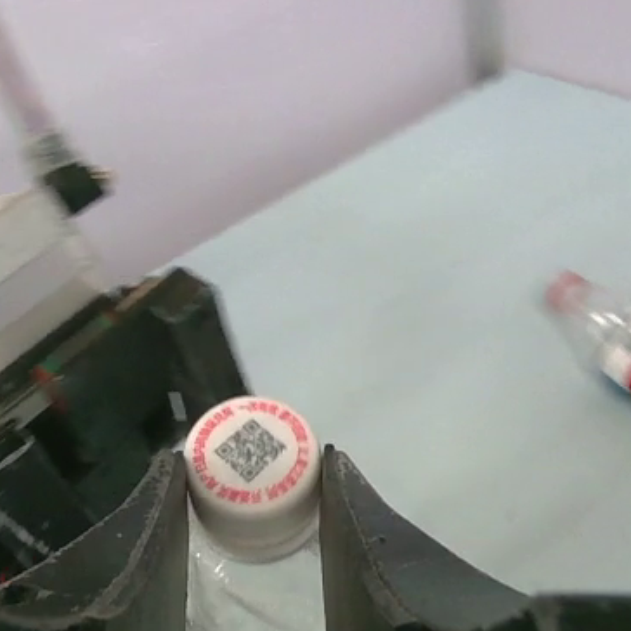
**If something is placed just right of the red cap @ 569,283 in the picture, is it on the side of the red cap @ 569,283 that faces the white cap @ 252,451?**
No

**To put the red cap @ 569,283 at the image centre by sliding the object itself, should it move left or right?**
Left

**If the true camera distance of the white cap @ 252,451 were mistakenly recorded as the distance of the red cap @ 569,283, would the recorded value for the red cap @ 569,283 be too high or too low?**
Too low

